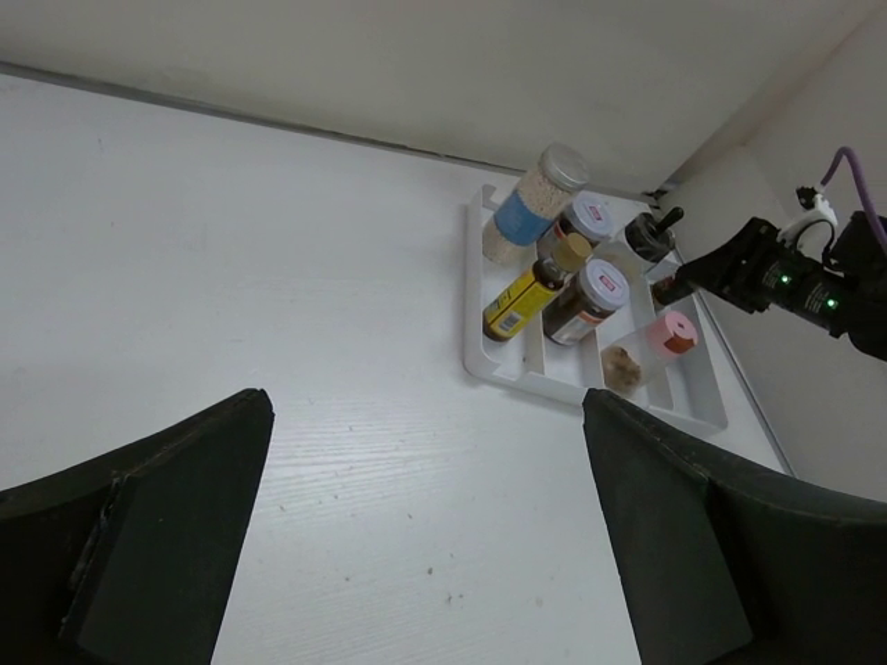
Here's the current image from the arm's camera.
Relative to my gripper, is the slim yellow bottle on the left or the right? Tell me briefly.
Right.
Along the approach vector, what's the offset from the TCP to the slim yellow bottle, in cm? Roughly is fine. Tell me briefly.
29 cm forward.
